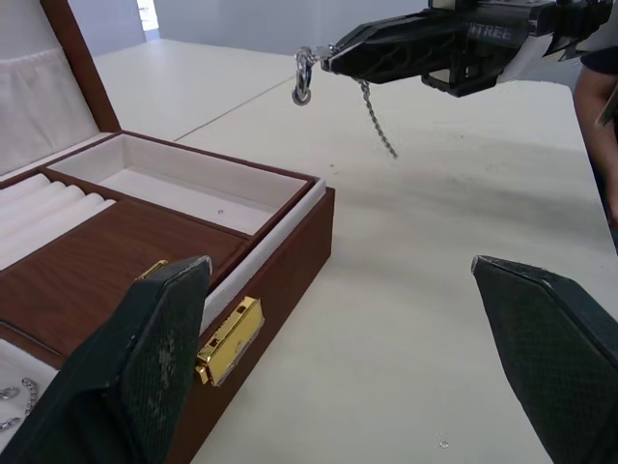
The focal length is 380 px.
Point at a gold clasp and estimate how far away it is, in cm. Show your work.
Pixel: (229, 333)
Edge pixels: (200, 380), (261, 305)
Span in pixels = √((261 - 200)² + (380 - 305)²) = 97 px
True span ≈ 3.7 cm
Depth = focal length × true span / span in pixels = 380 × 3.7 / 97 = 14.5 cm
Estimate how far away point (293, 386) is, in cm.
17.5
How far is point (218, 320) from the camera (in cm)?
14.3
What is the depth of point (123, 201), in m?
0.195
